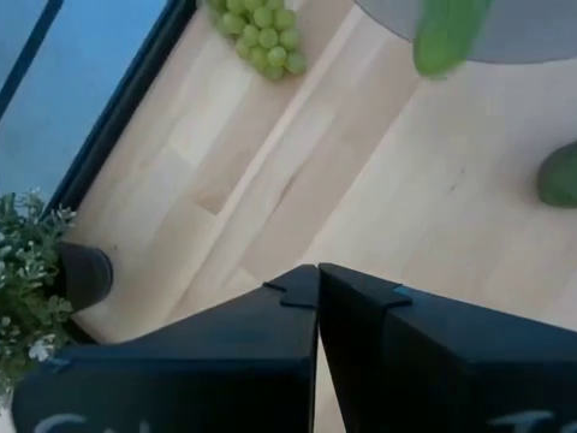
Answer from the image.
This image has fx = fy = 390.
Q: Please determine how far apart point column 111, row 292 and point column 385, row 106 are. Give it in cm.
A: 33.1 centimeters
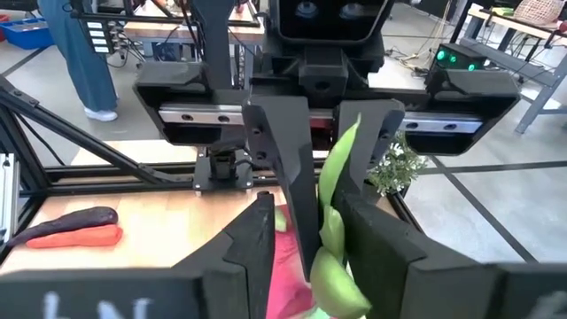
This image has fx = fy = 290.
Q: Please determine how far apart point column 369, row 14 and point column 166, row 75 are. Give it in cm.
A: 10.7 centimeters
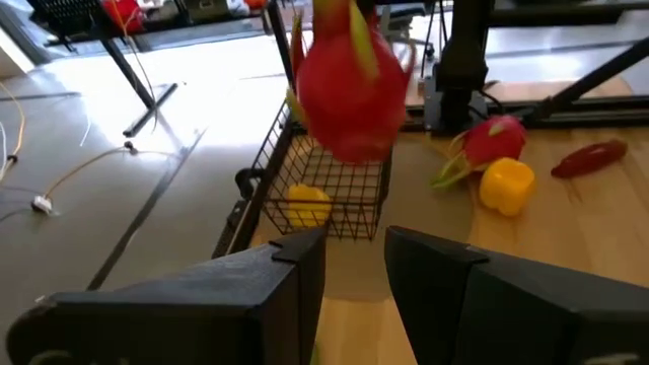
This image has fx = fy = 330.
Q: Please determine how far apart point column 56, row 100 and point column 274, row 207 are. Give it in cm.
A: 443.2 centimeters
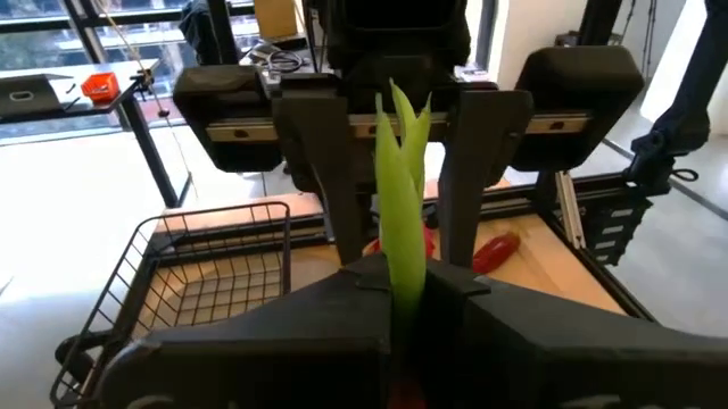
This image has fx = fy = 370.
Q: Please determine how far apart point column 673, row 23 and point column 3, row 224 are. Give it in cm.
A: 496.0 centimeters
